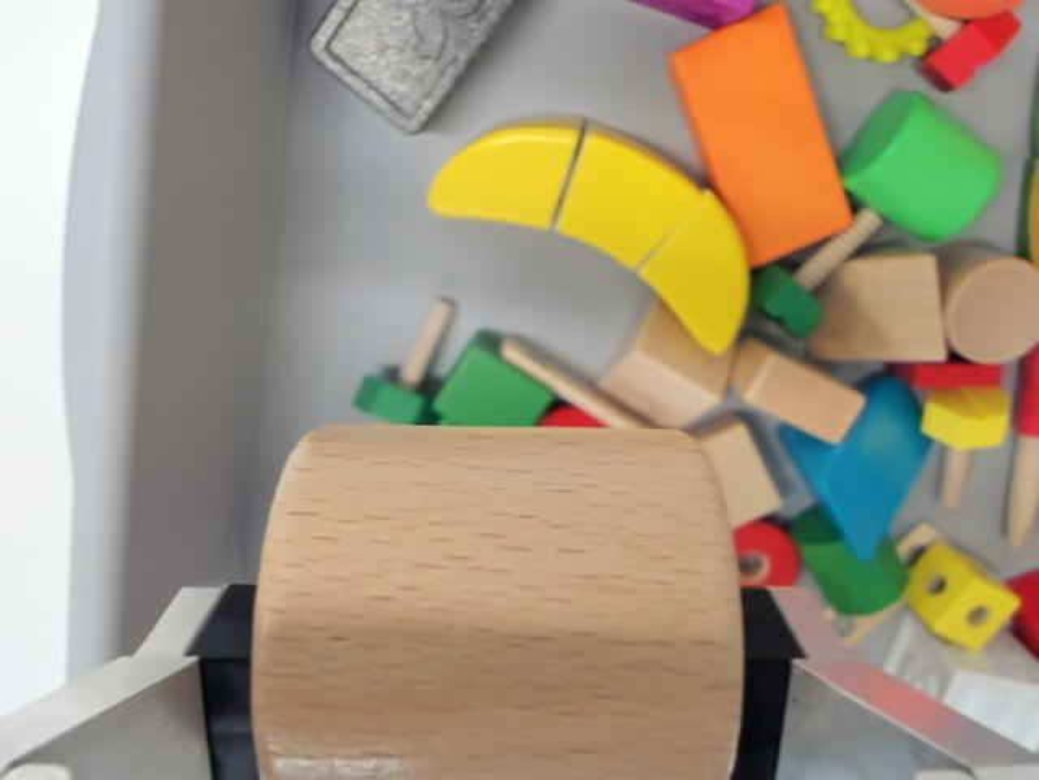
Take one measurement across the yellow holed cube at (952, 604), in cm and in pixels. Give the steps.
Real size ≈ 3.5 cm
Edge pixels: (932, 629), (981, 568)
Size in the image = √((981 − 932)² + (629 − 568)²) = 78 px
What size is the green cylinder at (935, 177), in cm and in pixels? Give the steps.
Real size ≈ 5.5 cm
Edge pixels: (863, 128), (981, 209)
Size in the image = √((981 − 863)² + (209 − 128)²) = 143 px
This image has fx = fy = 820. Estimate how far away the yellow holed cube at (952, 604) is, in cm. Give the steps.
Depth = focal length × real size ÷ size in the image = 820 × 3.5 ÷ 78 = 36.8 cm
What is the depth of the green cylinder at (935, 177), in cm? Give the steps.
Depth = focal length × real size ÷ size in the image = 820 × 5.5 ÷ 143 = 31.5 cm
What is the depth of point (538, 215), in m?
0.326
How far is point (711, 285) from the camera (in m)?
0.329
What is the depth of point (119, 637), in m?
0.284
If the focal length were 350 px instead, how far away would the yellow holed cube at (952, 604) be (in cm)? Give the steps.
Depth = focal length × real size ÷ size in the image = 350 × 3.5 ÷ 78 = 15.7 cm
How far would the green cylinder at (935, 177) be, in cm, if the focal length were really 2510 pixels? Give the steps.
Depth = focal length × real size ÷ size in the image = 2510 × 5.5 ÷ 143 = 96.5 cm
